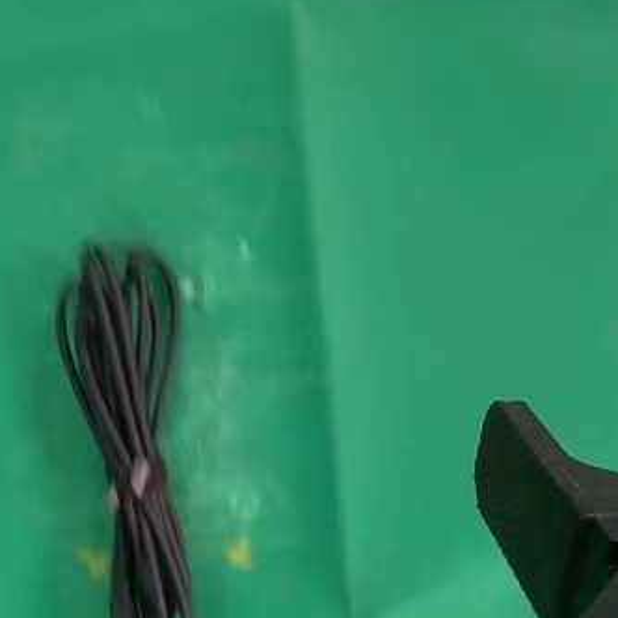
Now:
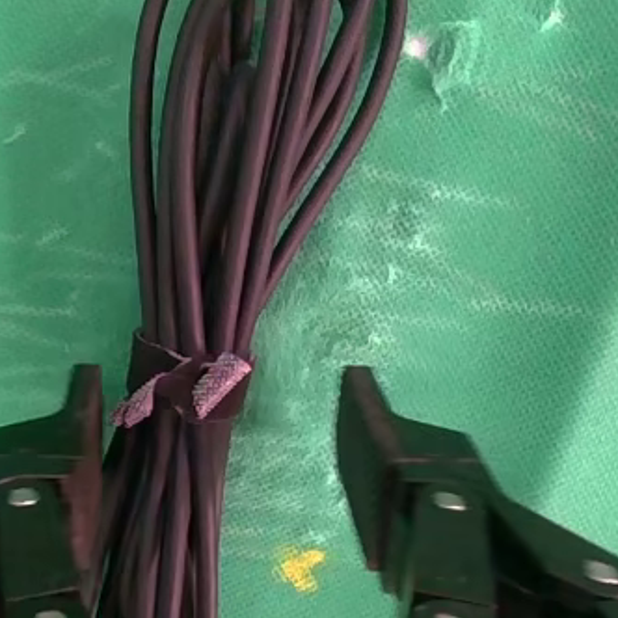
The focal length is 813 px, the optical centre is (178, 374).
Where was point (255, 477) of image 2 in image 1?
[191, 519]
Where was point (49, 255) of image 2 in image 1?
[49, 444]
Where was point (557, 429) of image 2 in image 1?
[334, 441]
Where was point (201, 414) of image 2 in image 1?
[138, 492]
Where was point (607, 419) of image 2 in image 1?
[358, 427]
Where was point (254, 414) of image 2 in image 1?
[176, 487]
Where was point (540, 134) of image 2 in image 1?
[257, 304]
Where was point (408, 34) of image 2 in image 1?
[174, 284]
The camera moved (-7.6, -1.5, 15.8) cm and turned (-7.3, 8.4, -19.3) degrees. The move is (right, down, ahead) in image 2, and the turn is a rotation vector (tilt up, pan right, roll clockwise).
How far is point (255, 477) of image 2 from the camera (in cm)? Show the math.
In image 1: (191, 519)
Lens distortion: small
Without the rotation = (191, 519) rotated by (7.3, -8.4, 19.3) degrees = (42, 393)
Disparity in x = 42 - 255 = -213 px
Pixels from centre = 42 - 178 = -136 px
Depth = (focal length × move right - pixels from centre × move ahead) / disparity = (813 × (-7.6) - (-136) × 15.8) / (-213) = (-6178.8 - (-2148.8)) / (-213) = -4030 / (-213) = 18.9 cm
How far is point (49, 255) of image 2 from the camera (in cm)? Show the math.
In image 1: (49, 444)
Lens distortion: small
Without the rotation = (49, 444) rotated by (7.3, -8.4, 19.3) degrees = (-74, 274)
Disparity in x = -74 - 49 = -123 px
Pixels from centre = -74 - 178 = -252 px
Depth = (focal length × move right - pixels from centre × move ahead) / disparity = (813 × (-7.6) - (-252) × 15.8) / (-123) = (-6178.8 - (-3981.6)) / (-123) = -2197.2 / (-123) = 17.9 cm
